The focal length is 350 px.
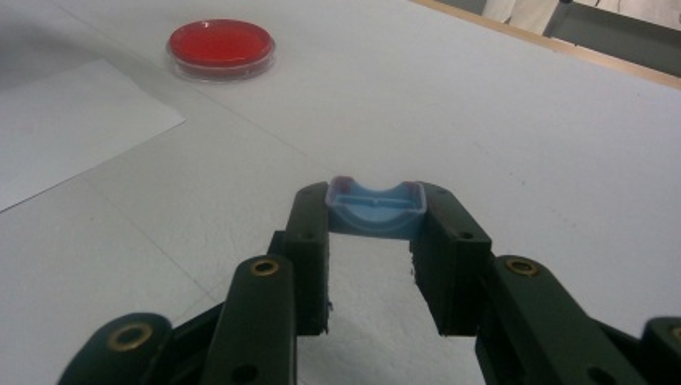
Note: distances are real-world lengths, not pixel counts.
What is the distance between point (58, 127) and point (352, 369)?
0.21 meters

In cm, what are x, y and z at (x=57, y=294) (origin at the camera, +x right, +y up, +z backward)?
(-11.1, -4.0, -13.5)

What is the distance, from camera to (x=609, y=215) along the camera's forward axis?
0.636 ft

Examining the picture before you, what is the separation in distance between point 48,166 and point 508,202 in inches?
9.70

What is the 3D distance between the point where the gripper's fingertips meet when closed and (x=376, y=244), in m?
0.06

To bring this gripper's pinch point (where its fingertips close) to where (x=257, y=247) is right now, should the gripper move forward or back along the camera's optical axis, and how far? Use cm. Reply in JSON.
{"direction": "forward", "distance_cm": 4.6}

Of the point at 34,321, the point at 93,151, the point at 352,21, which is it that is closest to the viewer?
the point at 34,321

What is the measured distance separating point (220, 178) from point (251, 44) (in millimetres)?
135

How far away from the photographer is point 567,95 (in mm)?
286

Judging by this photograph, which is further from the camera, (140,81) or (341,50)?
(341,50)

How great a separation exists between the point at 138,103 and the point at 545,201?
256 millimetres

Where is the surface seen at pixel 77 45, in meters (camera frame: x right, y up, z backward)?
(-0.202, 0.113, -0.268)

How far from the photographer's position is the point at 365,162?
0.20 metres

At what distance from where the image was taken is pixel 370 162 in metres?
0.21

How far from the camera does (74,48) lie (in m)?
0.27

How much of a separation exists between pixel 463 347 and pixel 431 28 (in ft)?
1.06

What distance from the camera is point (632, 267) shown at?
0.558ft

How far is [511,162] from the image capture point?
0.716 feet

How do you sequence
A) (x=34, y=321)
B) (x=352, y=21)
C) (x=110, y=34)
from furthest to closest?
(x=352, y=21)
(x=110, y=34)
(x=34, y=321)

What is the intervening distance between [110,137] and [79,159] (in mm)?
22

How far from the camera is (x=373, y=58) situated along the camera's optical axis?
300mm

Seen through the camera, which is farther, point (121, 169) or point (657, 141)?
point (657, 141)

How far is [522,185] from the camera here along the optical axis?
0.673 feet

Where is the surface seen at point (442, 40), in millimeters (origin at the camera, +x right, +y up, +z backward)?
(100, 148, -339)

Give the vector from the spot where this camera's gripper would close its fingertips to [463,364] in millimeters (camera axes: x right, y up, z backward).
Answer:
(38, -59, -19)

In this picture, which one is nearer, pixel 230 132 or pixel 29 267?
pixel 29 267

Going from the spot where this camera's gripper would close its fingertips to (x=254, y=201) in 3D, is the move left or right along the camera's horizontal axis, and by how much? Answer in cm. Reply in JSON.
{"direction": "left", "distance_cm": 5.2}
